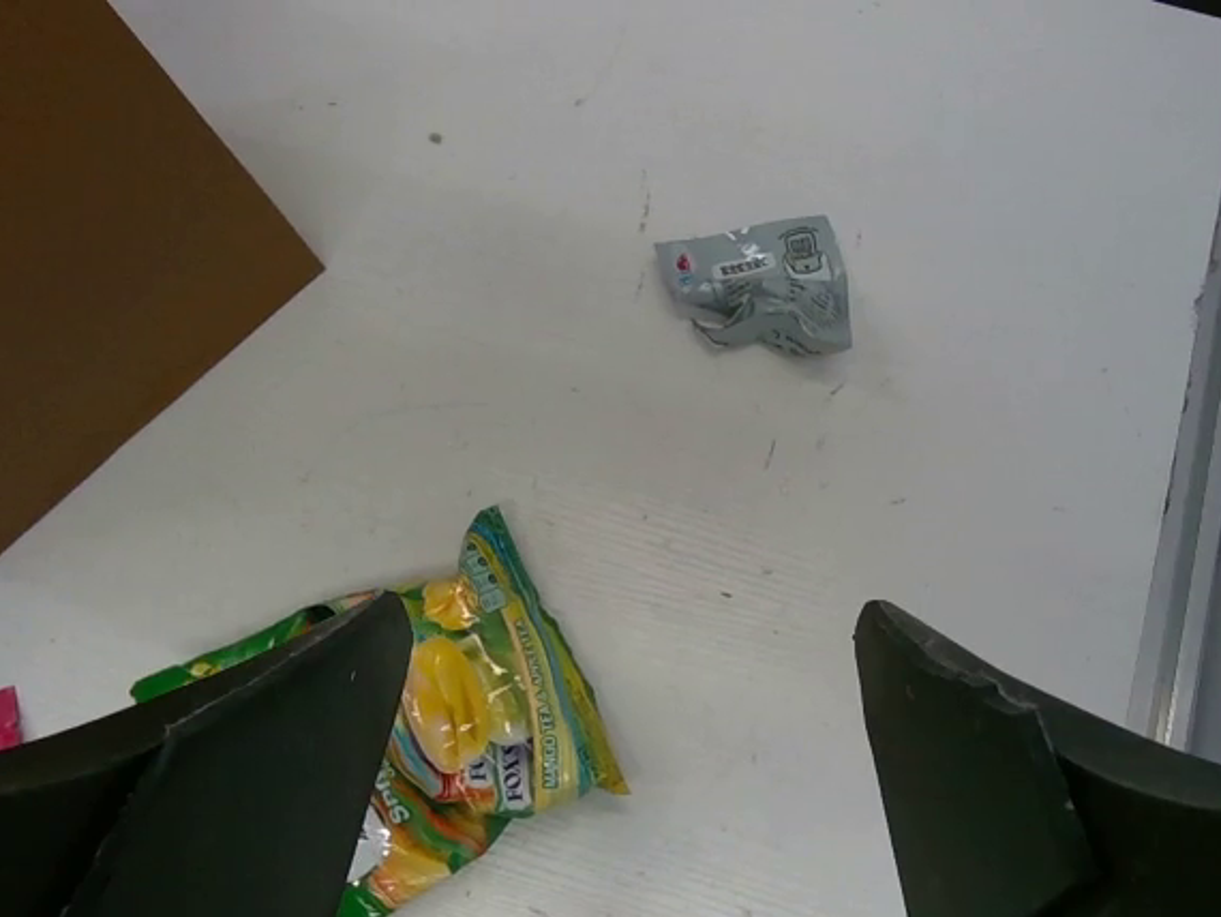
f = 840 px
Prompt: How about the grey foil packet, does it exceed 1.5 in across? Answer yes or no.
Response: yes

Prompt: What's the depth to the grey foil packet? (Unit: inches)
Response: The depth is 15.7 in.

